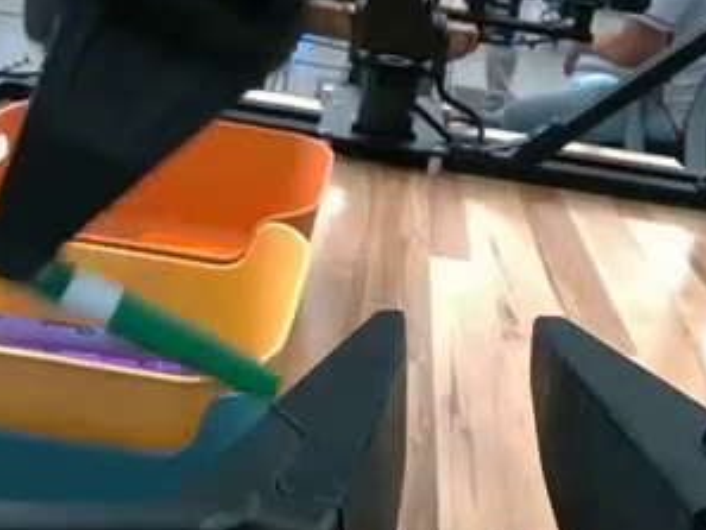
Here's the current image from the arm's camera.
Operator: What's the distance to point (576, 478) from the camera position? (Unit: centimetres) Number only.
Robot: 9
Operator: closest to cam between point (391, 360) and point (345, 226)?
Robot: point (391, 360)
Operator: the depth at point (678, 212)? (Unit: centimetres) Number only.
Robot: 75
